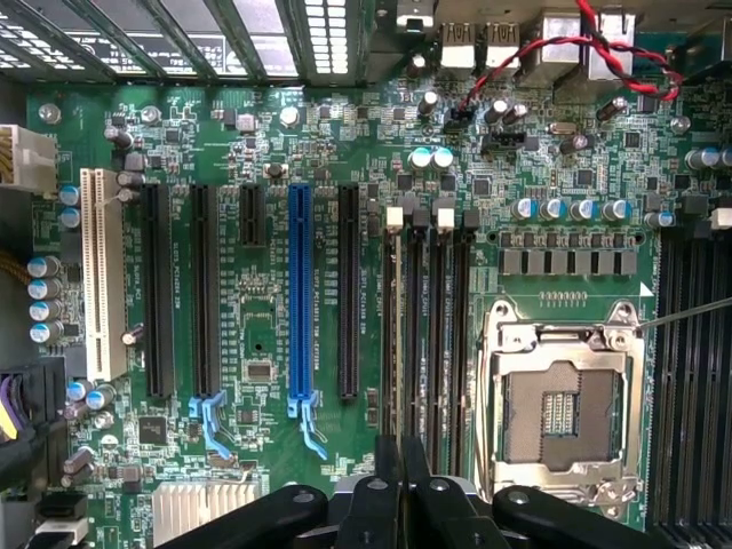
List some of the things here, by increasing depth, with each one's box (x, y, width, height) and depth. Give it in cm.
- white expansion slot: [81, 169, 46, 212]; 17.9 cm
- cylindrical capacitor: [484, 100, 25, 25]; 18.4 cm
- cylindrical capacitor: [104, 126, 29, 24]; 18.4 cm
- cylindrical capacitor: [502, 104, 26, 22]; 18.5 cm
- cylindrical capacitor: [58, 185, 22, 22]; 18.5 cm
- cylindrical capacitor: [27, 279, 35, 22]; 18.5 cm
- cylindrical capacitor: [596, 96, 32, 25]; 18.6 cm
- cylindrical capacitor: [29, 300, 33, 23]; 18.6 cm
- cylindrical capacitor: [26, 256, 35, 22]; 18.6 cm
- cylindrical capacitor: [559, 134, 29, 22]; 18.7 cm
- cylindrical capacitor: [30, 320, 33, 24]; 18.7 cm
- cylindrical capacitor: [86, 384, 30, 27]; 19.1 cm
- cylindrical capacitor: [570, 199, 24, 23]; 19.2 cm
- black expansion slot: [191, 185, 30, 212]; 19.2 cm
- cylindrical capacitor: [602, 199, 28, 23]; 19.2 cm
- blue expansion slot: [287, 185, 40, 275]; 19.3 cm
- black expansion slot: [140, 184, 35, 214]; 19.3 cm
- cylindrical capacitor: [685, 148, 34, 22]; 19.4 cm
- black expansion slot: [337, 186, 23, 214]; 19.5 cm
- cylindrical capacitor: [63, 446, 32, 30]; 19.6 cm

